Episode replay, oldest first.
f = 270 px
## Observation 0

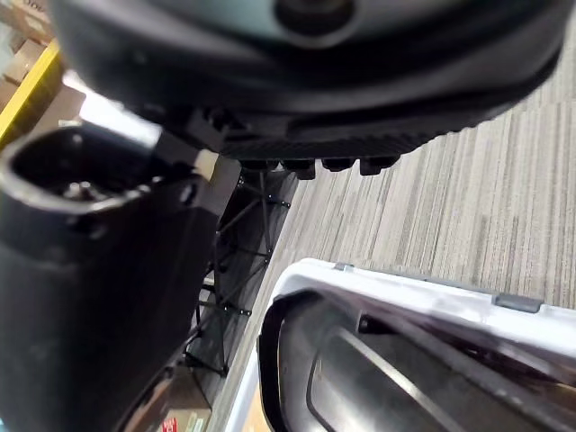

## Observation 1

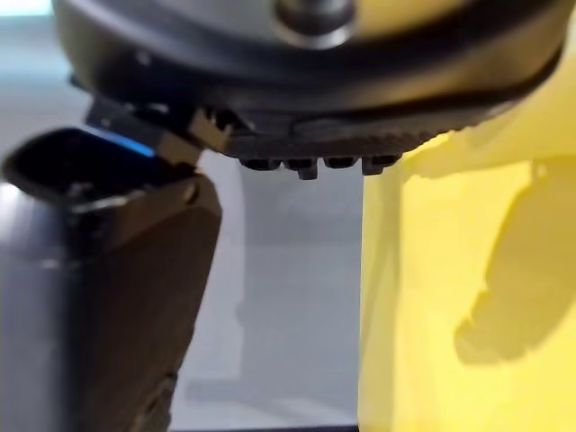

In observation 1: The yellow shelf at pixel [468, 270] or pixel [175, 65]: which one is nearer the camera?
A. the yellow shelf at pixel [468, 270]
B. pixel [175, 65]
B.
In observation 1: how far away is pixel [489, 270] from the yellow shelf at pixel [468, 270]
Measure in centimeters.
1.3 centimetres
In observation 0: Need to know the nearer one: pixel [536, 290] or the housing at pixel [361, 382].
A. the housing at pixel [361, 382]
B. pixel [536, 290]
A.
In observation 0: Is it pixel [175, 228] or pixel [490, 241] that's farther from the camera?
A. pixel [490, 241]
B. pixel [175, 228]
A.
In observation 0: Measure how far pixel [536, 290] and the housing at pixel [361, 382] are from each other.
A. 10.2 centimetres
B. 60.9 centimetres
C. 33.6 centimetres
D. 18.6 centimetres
B.
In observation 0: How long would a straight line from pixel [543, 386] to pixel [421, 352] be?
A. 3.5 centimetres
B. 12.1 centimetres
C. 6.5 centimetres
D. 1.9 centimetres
C.
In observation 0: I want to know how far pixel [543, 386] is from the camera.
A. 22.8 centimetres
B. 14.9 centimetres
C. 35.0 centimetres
B.
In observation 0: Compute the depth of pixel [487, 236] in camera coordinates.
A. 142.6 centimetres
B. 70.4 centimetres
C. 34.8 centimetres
B.
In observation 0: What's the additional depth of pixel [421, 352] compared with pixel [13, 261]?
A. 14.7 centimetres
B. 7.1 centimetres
A.
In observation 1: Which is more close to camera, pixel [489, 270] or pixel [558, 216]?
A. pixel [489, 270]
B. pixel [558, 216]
B.
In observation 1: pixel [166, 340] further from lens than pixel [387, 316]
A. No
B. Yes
A.
